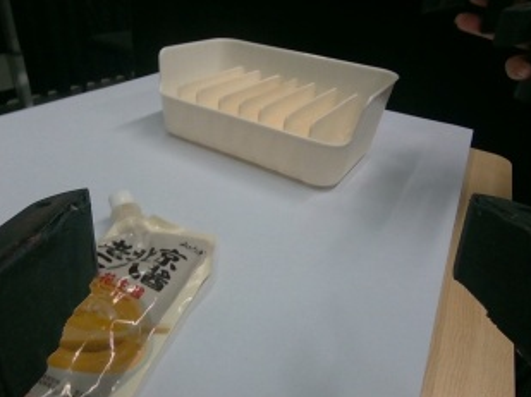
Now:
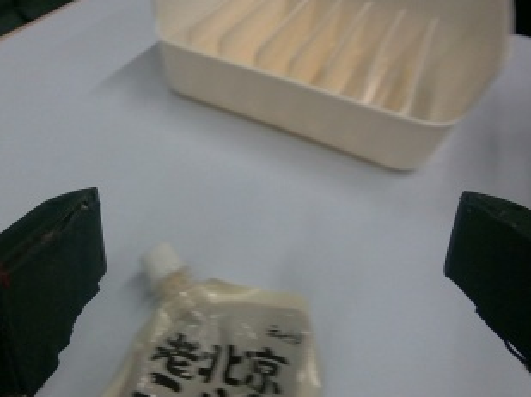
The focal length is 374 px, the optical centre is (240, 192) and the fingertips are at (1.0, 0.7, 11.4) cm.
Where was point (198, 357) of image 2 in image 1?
[129, 253]
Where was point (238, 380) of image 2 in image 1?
[150, 260]
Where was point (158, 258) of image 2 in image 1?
[118, 197]
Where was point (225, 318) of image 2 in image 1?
[155, 236]
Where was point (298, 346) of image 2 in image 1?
[199, 255]
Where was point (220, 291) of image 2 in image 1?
[158, 226]
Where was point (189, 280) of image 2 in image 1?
[136, 213]
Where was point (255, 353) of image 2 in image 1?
[166, 249]
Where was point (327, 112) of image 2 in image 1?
[263, 140]
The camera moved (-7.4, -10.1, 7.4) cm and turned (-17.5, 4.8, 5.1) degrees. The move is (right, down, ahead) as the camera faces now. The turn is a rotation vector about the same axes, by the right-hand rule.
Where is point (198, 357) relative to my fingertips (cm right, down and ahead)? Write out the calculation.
Match in image 1: (129, 253)
Lens distortion: small
With the camera's turn undone = (129, 253) rotated by (17.5, -4.8, -5.1) degrees = (96, 149)
Disparity in y = 149 - 357 = -208 px
Pixels from centre = 149 - 192 = -43 px
Depth = (focal length * move down - pixels from centre * move ahead) / disparity = (374 * (-10.1) - (-43) * 7.4) / (-208) = (-3777.4 - (-318.2)) / (-208) = -3459.2 / (-208) = 16.6 cm
Right of the camera = (x - centre x) * depth / focal length = (198 - 240) * 16.6 / 374 = -1.9 cm
Down from the camera = (y - centre y) * depth / focal length = (357 - 192) * 16.6 / 374 = 7.3 cm
From the fingertips = (right, down, depth) - fingertips = (-1.9, 7.3, 16.6) - (1.0, 0.7, 11.4) = (-2.9, 6.6, 5.2) cm
Between the fingers? no
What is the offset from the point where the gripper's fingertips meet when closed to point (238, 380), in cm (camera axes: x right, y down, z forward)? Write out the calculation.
Match in image 1: (150, 260)
Lens distortion: small
With the camera's turn undone = (150, 260) rotated by (17.5, -4.8, -5.1) degrees = (119, 154)
Disparity in y = 154 - 380 = -226 px
Pixels from centre = 154 - 192 = -38 px
Depth = (focal length * move down - pixels from centre * move ahead) / disparity = (374 * (-10.1) - (-38) * 7.4) / (-226) = (-3777.4 - (-281.2)) / (-226) = -3496.2 / (-226) = 15.5 cm
Right of the camera = (x - centre x) * depth / focal length = (238 - 240) * 15.5 / 374 = -0.1 cm
Down from the camera = (y - centre y) * depth / focal length = (380 - 192) * 15.5 / 374 = 7.8 cm
From the fingertips = (right, down, depth) - fingertips = (-0.1, 7.8, 15.5) - (1.0, 0.7, 11.4) = (-1.1, 7.1, 4.1) cm
Between the fingers? no
